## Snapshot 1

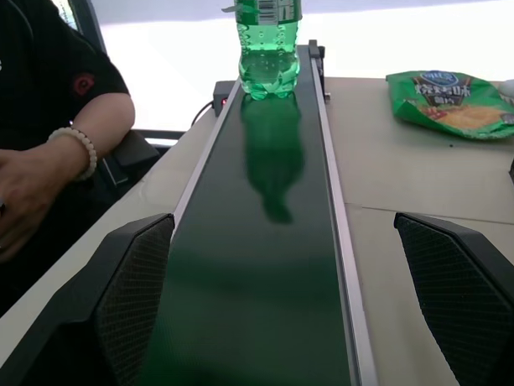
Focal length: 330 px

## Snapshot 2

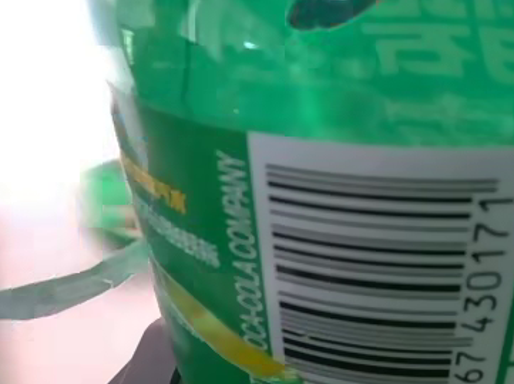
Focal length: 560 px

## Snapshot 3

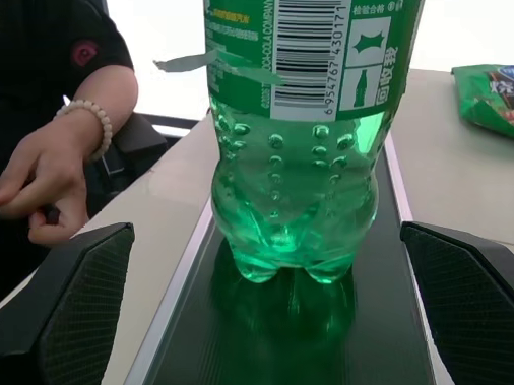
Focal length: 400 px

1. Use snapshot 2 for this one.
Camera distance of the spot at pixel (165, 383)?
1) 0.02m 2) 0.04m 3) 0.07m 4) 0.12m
3) 0.07m
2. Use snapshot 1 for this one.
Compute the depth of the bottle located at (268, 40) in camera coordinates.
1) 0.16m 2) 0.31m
2) 0.31m
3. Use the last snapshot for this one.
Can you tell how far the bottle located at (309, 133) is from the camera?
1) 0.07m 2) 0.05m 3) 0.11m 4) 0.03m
3) 0.11m
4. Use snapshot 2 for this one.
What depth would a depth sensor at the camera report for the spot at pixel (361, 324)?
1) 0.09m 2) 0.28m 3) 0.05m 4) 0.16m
3) 0.05m
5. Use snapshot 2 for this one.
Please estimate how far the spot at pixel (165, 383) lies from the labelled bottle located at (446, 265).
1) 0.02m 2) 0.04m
2) 0.04m
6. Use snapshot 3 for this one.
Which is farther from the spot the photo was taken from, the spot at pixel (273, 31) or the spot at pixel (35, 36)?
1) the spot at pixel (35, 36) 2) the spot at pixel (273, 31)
1) the spot at pixel (35, 36)
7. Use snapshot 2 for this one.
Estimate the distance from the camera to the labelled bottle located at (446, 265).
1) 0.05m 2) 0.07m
1) 0.05m
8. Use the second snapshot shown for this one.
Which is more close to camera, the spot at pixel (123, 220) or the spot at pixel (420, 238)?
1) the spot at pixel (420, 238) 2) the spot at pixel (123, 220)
1) the spot at pixel (420, 238)
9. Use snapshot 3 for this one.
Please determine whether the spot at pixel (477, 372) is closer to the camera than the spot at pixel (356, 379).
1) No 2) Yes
2) Yes
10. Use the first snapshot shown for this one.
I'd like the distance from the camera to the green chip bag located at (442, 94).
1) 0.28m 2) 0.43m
2) 0.43m
